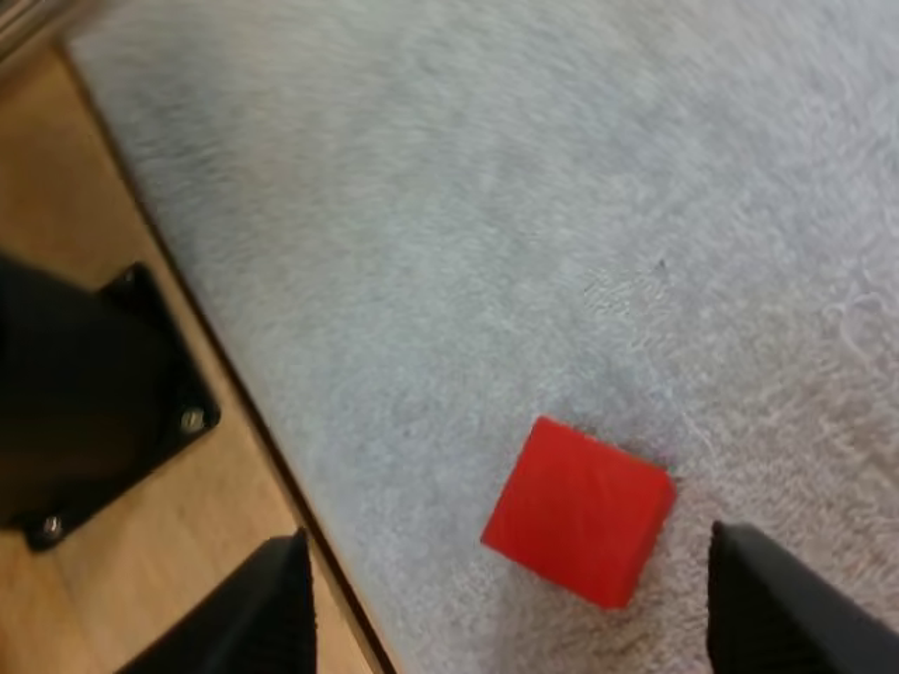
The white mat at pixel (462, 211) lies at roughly 30.0 cm from the camera.
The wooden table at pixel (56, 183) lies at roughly 36.2 cm from the camera.
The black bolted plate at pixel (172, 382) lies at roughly 31.5 cm from the camera.
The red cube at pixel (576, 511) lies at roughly 22.5 cm from the camera.
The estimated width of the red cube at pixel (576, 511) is 4.2 cm.
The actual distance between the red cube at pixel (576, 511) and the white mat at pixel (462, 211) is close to 12.2 cm.
